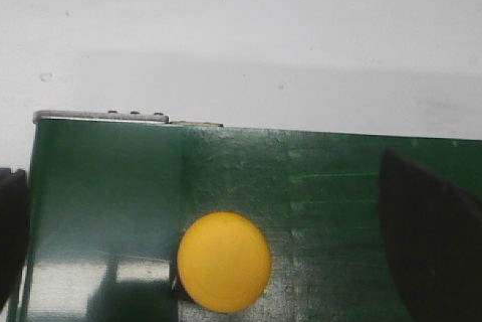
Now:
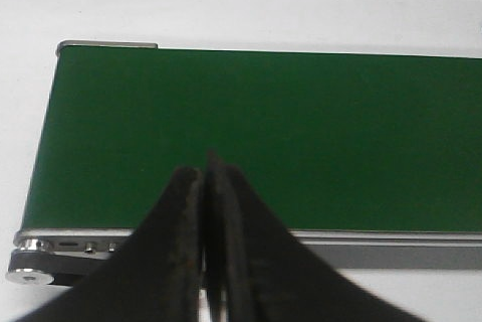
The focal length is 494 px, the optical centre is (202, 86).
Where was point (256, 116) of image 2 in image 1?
[298, 235]
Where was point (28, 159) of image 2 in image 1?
hidden
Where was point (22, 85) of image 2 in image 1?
out of view
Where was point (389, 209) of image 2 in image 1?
out of view
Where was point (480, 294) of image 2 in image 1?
out of view
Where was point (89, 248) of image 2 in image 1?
out of view
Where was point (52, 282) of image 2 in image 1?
out of view
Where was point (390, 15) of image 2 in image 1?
[469, 24]
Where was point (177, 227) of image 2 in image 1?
on the gripper
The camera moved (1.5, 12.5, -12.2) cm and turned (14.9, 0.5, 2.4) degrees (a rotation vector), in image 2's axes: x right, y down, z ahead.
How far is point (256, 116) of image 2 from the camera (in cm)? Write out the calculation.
Same point in image 1: (298, 235)
Lens distortion: small
Corrected for the turn = (298, 235) rotated by (-14.9, -0.5, -2.4) degrees = (315, 386)
Shift in y = 386 − 116 = 270 px
Pixels from centre = 386 − 86 = 300 px
Depth = (focal length × move down − pixels from centre × move ahead) ÷ shift = (494 × 12.5 − 300 × (-12.2)) ÷ 270 = (6175 − (-3660)) ÷ 270 = 9835 ÷ 270 = 36.4 cm
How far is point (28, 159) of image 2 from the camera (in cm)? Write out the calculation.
Same point in image 1: hidden, so can't triangulate
Estimated depth ≈ 40.8 cm
